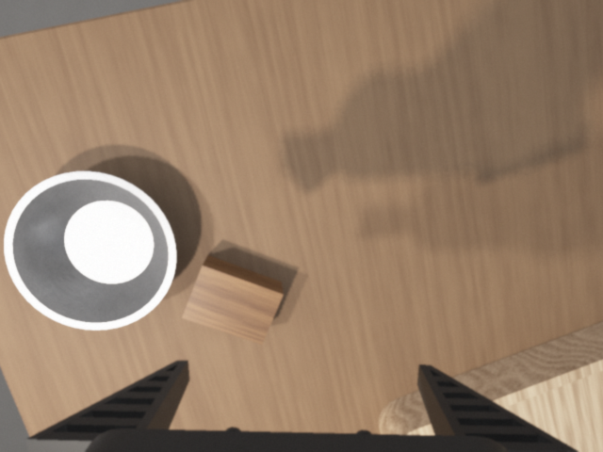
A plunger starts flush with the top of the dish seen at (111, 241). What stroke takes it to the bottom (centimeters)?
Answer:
3
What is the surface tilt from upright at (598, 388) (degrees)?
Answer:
90
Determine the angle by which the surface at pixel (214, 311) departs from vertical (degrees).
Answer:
90
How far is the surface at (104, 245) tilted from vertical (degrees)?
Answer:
90
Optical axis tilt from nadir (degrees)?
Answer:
12
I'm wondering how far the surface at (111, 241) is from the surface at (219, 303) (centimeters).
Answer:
8
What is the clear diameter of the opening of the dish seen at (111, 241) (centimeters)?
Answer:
9
